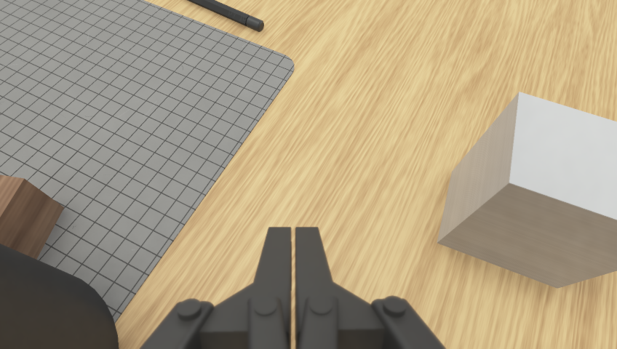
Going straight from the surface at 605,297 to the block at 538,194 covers 9cm.
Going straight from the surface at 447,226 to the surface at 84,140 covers 19cm.
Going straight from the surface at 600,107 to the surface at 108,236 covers 29cm.
